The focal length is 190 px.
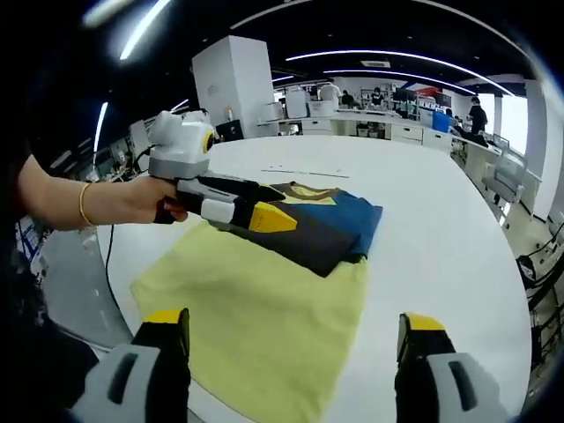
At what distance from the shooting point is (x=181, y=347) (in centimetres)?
6.2

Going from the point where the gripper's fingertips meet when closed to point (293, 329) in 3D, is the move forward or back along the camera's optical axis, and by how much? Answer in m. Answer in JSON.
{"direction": "forward", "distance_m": 0.055}

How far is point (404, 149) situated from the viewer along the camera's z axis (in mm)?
662

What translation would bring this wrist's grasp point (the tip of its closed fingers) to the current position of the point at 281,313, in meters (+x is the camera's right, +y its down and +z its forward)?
(-0.021, 0.049, 0.073)

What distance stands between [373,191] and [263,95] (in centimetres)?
330.2

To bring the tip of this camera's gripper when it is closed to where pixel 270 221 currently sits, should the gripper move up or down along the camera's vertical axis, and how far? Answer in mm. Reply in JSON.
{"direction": "up", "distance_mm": 58}

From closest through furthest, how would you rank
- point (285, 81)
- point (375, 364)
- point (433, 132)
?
point (375, 364) → point (433, 132) → point (285, 81)

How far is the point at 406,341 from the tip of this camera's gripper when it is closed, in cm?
7.8

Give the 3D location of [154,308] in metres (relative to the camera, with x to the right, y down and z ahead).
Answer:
(-0.215, 0.134, 0.215)

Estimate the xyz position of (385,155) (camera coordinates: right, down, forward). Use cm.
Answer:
(36.0, -26.1, 60.2)

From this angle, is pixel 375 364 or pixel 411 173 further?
pixel 411 173

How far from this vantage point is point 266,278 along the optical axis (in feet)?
0.80

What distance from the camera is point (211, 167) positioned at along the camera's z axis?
75.6cm

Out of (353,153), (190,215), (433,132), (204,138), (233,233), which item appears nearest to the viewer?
(204,138)

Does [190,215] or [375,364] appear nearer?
[375,364]

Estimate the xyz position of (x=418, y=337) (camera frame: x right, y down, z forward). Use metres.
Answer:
(0.063, 0.056, 0.063)

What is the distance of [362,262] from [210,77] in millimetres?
3672

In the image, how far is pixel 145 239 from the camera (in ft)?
1.25

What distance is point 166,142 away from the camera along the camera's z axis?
146 mm

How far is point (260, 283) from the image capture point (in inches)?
9.45

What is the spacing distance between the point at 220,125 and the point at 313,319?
300.5 cm

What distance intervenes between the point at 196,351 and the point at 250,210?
18.3cm

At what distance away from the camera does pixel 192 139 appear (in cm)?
15.8

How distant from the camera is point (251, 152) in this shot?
84.7 centimetres

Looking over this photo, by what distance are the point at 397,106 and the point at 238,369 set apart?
19.253ft

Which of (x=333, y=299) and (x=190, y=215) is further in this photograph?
(x=190, y=215)

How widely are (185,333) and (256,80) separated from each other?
3613mm
